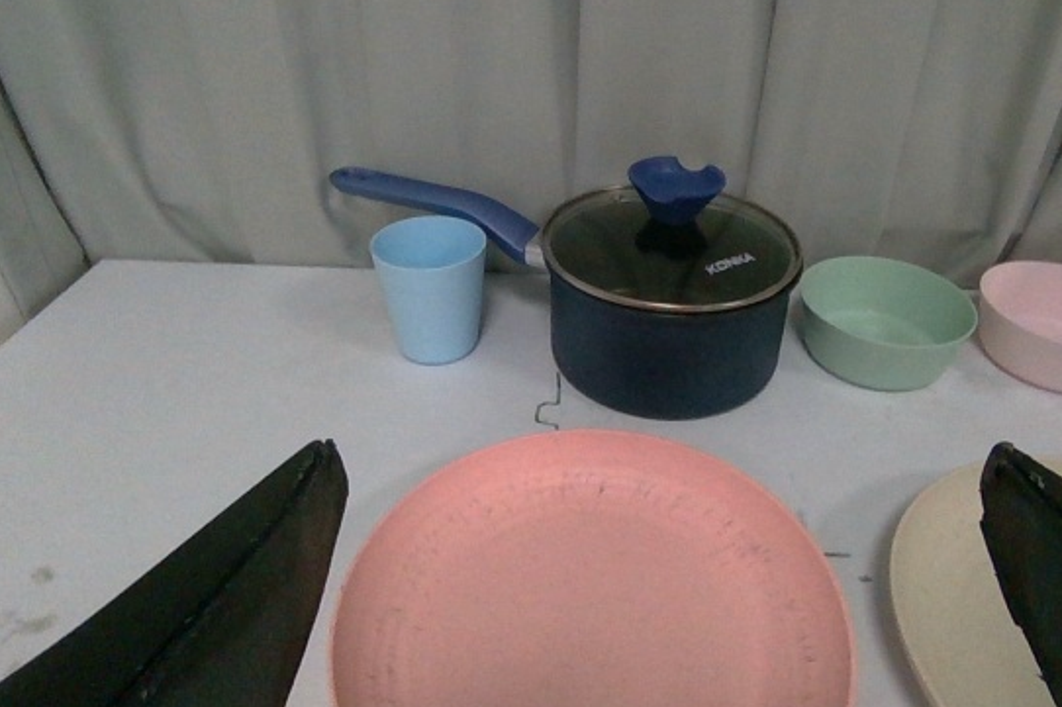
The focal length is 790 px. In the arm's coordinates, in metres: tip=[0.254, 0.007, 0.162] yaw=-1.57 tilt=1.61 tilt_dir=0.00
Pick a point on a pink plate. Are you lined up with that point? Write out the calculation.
Pink plate: pixel (592, 594)
Going straight down, the gripper lands: below the picture
Offset right in the picture ≈ 0.009 m
Offset up in the picture ≈ 0.187 m
Picture right, in the arm's axes = (cos(yaw), sin(yaw)) = (cos(-1.57), sin(-1.57)) = (0.001, -1.000)
Picture up, in the arm's axes = (-sin(yaw), cos(yaw)) = (1.000, 0.001)
Move = offset right * picture right + offset up * picture up = 0.009 * (0.001, -1.000) + 0.187 * (1.000, 0.001) = (0.187, -0.009) m
Goal = tip + move = (0.254, 0.007) + (0.187, -0.009) = (0.441, -0.002) m
Distance to move = sqrt(0.187^2 + (-0.009)^2) = 0.187 m
Lined up (within 0.02 m)? 0.187 >= 0.02, so no
